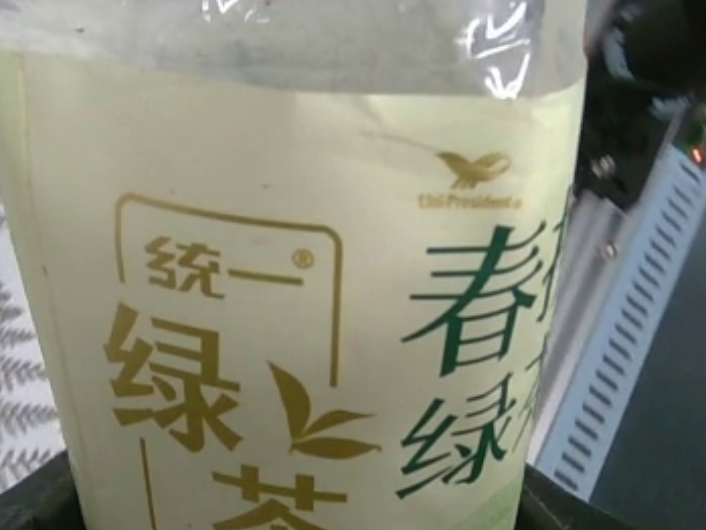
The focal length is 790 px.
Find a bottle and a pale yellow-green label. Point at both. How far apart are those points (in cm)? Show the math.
Bottle: at (278, 87), depth ≈ 5.7 cm
Pale yellow-green label: at (290, 290), depth ≈ 6.4 cm
Gap in the image plane ≈ 1.4 cm
Depth gap = 6.4 − 5.7 = 0.7 cm
Total distance = √(gap in the image plane² + depth gap²) = √(1.4² + 0.7²) = 1.6 cm
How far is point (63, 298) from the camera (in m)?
0.075
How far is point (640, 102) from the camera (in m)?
0.488
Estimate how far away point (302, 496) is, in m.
0.077
